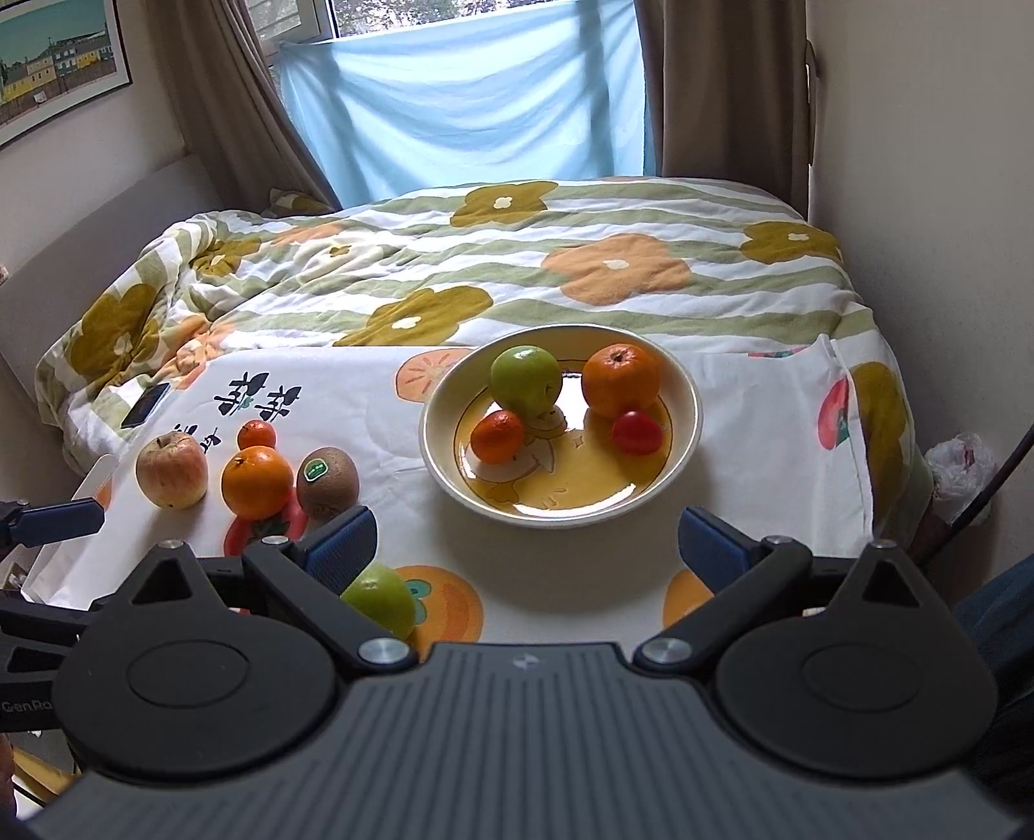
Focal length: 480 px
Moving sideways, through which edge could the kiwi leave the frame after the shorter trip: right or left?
left

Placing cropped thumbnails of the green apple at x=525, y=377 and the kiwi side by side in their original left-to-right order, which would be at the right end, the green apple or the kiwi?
the green apple

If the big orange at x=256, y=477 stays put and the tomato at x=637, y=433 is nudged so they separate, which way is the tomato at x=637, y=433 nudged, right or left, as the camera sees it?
right

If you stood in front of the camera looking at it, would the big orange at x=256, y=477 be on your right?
yes

